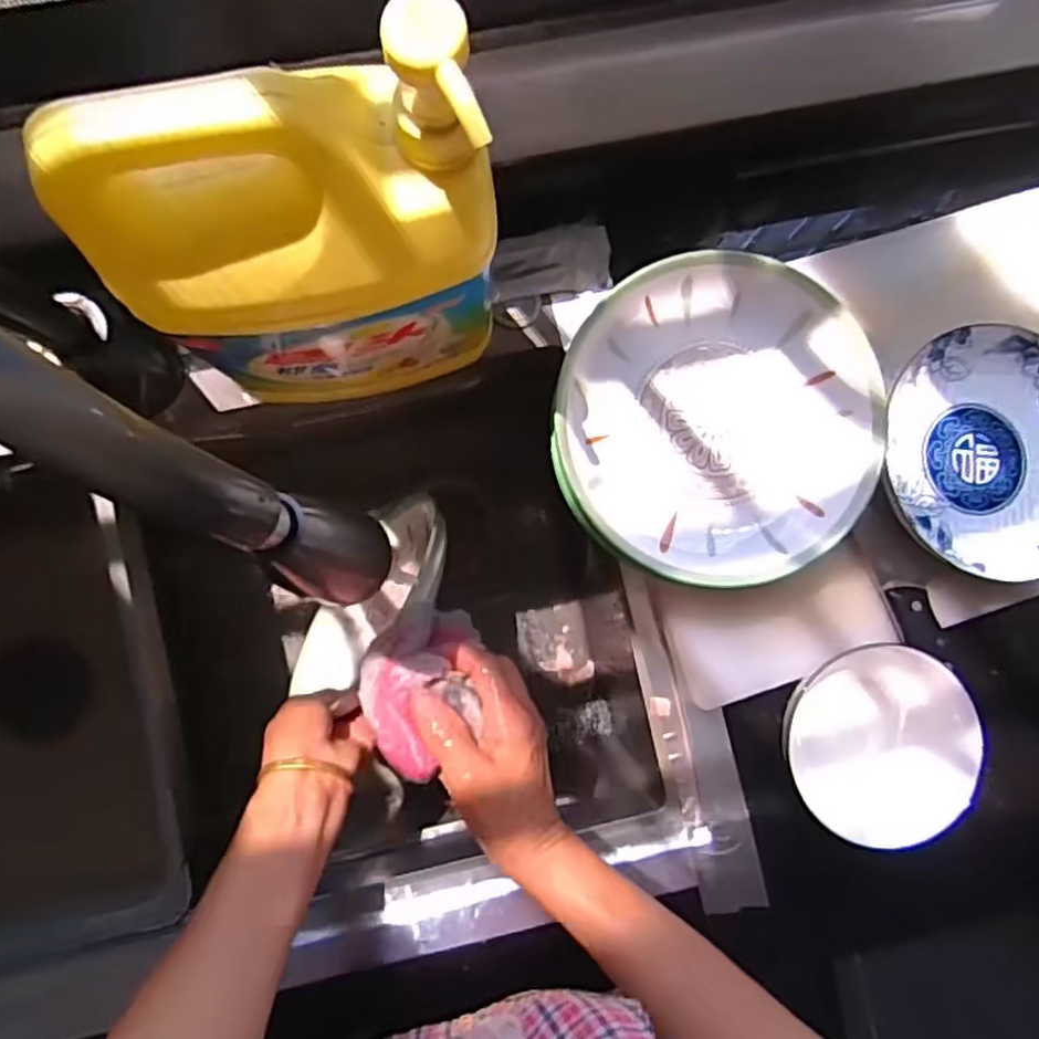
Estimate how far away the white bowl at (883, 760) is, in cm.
49.5
